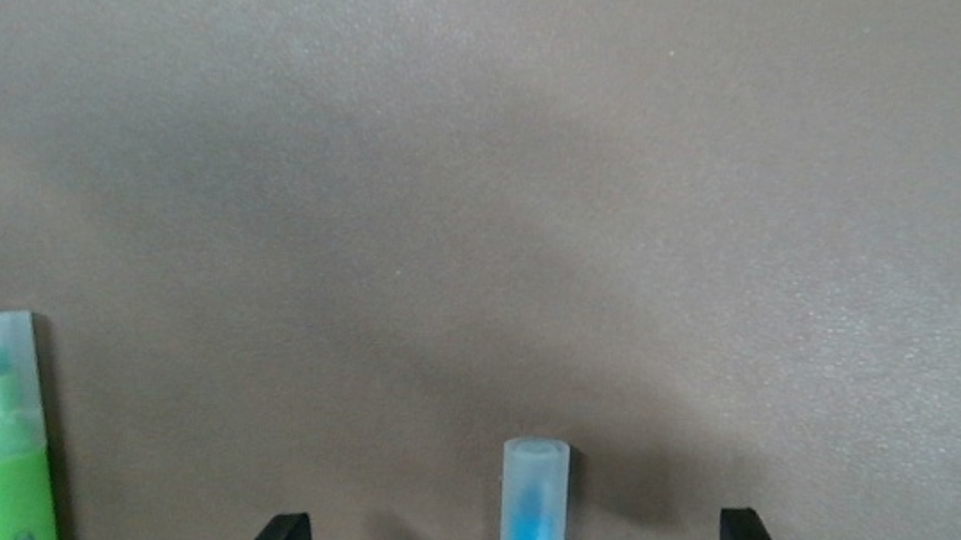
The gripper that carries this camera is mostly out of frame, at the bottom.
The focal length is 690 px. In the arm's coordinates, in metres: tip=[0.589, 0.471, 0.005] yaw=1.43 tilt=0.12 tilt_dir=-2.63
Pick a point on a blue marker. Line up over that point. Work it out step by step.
Blue marker: at (533, 523)
Spot straight below the gripper: (517, 523)
Gap right in the picture: about 0.004 m
Gap up in the picture: about 0.002 m
Picture right, in the arm's axes = (cos(yaw), sin(yaw)) = (cos(1.43), sin(1.43)) = (0.140, 0.990)
Picture up, in the arm's axes = (-sin(yaw), cos(yaw)) = (-0.990, 0.140)
Move = gap right * picture right + gap up * picture up = 0.004 * (0.140, 0.990) + 0.002 * (-0.990, 0.140) = (-0.001, 0.004) m
Target = tip + move = (0.589, 0.471) + (-0.001, 0.004) = (0.588, 0.475) m
Distance to move = sqrt((-0.001)^2 + 0.004^2) = 0.004 m
Lined up before moving (within 0.02 m)? 0.004 < 0.02, so yes
